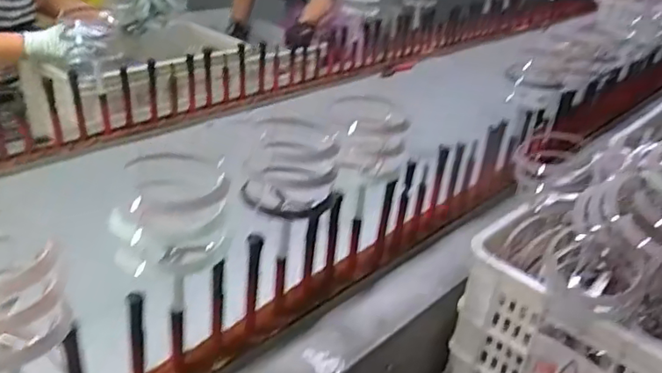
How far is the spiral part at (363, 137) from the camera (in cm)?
77.7
